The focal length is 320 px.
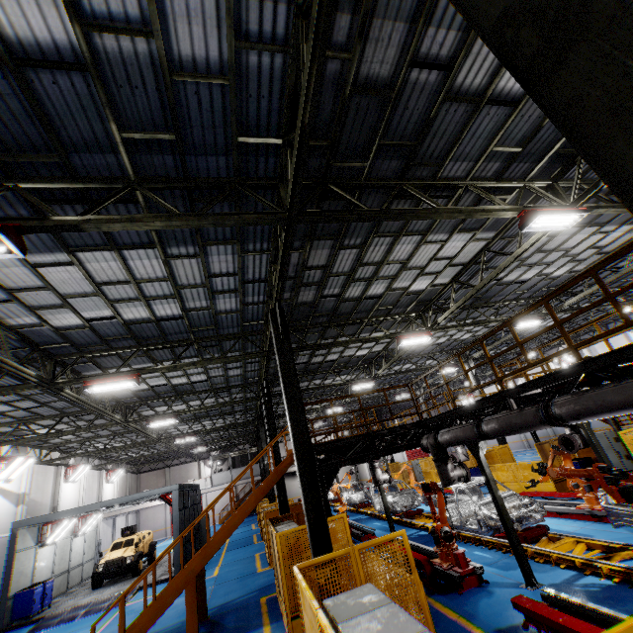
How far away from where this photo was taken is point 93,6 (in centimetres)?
392

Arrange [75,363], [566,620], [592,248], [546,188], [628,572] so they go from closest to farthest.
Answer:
[566,620] → [628,572] → [546,188] → [75,363] → [592,248]

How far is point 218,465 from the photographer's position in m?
43.9

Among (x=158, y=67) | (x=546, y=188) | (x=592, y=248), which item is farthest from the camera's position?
(x=592, y=248)

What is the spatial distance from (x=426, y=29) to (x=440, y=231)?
5.71m

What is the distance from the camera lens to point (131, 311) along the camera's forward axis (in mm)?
9977

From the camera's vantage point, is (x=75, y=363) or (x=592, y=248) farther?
(x=592, y=248)

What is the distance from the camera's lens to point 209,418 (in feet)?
87.5

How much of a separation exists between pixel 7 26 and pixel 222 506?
4846 cm

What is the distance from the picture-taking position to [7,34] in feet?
13.0

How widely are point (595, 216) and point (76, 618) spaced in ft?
87.6

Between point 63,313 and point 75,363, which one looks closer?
point 63,313

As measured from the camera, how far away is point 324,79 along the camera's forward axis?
5.25 m

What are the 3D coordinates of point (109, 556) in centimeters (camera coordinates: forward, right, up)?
(1909, -1250, -1447)

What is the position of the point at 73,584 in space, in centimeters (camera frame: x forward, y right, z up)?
(2078, -1594, -1757)

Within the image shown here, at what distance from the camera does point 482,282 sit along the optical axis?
11500 mm

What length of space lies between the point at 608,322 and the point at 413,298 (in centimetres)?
2538

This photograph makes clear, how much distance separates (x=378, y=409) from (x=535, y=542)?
26.5 m

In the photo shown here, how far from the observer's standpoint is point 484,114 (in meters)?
6.50

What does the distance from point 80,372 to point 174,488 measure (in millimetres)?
9571

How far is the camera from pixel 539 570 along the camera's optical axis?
8.08 metres

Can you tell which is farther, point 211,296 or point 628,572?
point 211,296

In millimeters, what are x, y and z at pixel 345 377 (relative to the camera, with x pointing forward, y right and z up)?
(24047, 2217, -4622)
